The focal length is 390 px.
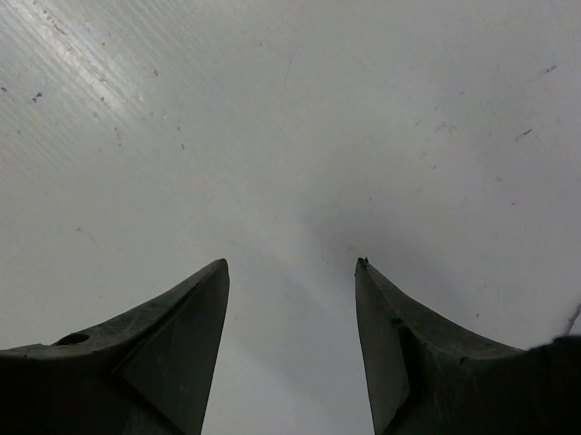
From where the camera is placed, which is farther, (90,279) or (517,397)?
(90,279)

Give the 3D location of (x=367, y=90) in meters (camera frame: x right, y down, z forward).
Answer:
(0.042, -0.069, 0.212)

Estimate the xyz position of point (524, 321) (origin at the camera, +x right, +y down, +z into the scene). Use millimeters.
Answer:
(166, 74, 268)

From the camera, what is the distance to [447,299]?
0.849 ft

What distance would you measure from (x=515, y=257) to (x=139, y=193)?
239 millimetres

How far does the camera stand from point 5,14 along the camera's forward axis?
19.5 centimetres

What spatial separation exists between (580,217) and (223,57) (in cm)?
24.0

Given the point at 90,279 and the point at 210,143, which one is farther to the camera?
the point at 90,279

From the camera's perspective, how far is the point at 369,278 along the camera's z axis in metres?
0.124

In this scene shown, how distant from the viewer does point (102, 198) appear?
0.745ft

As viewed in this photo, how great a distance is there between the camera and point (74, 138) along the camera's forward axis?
0.706 feet

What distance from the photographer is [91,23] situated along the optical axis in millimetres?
197

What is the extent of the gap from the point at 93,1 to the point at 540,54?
235 millimetres

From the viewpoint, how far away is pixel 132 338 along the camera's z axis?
0.256ft

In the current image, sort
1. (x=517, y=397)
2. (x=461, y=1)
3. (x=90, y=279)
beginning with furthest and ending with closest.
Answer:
(x=90, y=279), (x=461, y=1), (x=517, y=397)

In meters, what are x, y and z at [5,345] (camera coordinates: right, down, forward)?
(-0.185, 0.083, 0.257)

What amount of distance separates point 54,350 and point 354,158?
7.21 inches

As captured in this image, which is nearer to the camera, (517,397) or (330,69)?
(517,397)

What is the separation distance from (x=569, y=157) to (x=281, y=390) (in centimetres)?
24.4

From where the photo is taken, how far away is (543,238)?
0.246m

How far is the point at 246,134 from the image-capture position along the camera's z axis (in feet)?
0.715

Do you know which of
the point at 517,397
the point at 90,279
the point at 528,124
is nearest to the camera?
the point at 517,397
